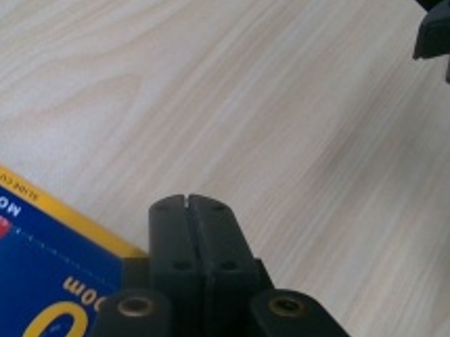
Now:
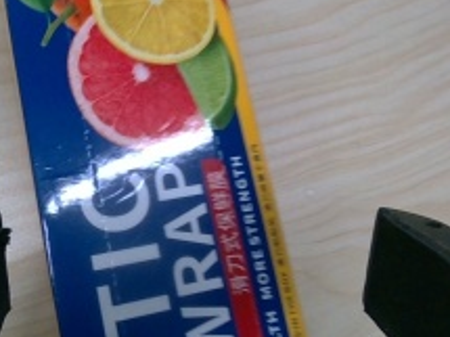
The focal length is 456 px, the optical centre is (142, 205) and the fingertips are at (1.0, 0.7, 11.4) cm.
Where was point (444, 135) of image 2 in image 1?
[0, 51]
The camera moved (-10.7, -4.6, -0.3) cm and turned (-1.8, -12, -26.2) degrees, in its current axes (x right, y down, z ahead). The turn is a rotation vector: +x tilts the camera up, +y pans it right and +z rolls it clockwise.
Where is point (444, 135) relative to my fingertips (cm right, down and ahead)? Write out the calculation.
Same point in image 1: (0, 51)
Lens distortion: small
With the camera's turn undone = (0, 51) rotated by (1.8, 12, 26.2) degrees = (179, 14)
Shift in x = 179 - 444 = -265 px
Pixels from centre = 179 - 142 = 37 px
Depth = (focal length * move right - pixels from centre * move ahead) / shift = (456 * (-10.7) - 37 * (-0.3)) / (-265) = (-4879.2 - (-11.1)) / (-265) = -4868.1 / (-265) = 18.4 cm
Right of the camera = (x - centre x) * depth / focal length = (444 - 142) * 18.4 / 456 = 12.2 cm
Down from the camera = (y - centre y) * depth / focal length = (135 - 205) * 18.4 / 456 = -2.8 cm
Offset = (right, down, depth) - fingertips = (12.2, -2.8, 18.4) - (1.0, 0.7, 11.4) = (11.2, -3.5, 7.0) cm
Between the fingers? no
